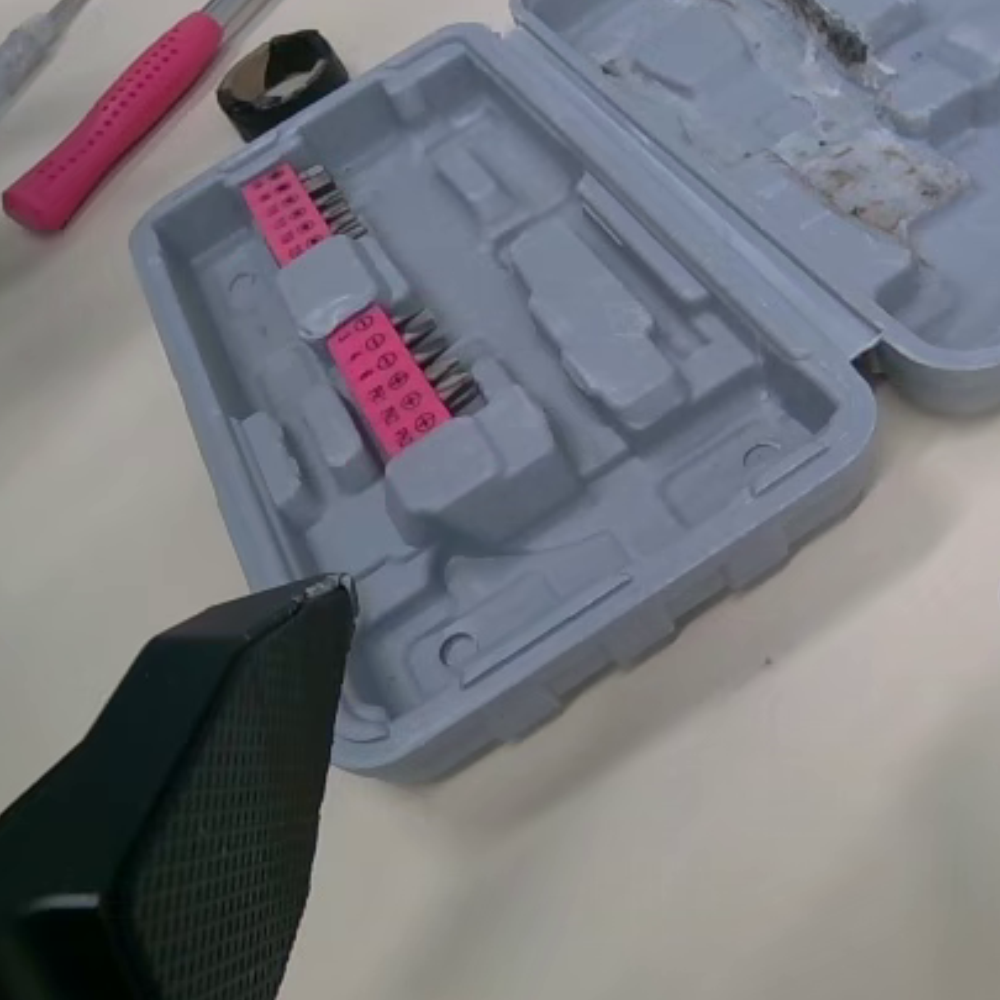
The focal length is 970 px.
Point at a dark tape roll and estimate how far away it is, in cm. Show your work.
Pixel: (295, 67)
Edges: (225, 112), (332, 47)
Size in the image = √((332 − 225)² + (112 − 47)²) = 125 px
Actual size ≈ 4.2 cm
Distance = focal length × actual size ÷ size in the image = 970 × 4.2 ÷ 125 = 32.6 cm
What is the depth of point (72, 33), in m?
0.421
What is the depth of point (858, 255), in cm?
20.2
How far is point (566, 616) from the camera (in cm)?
17.0
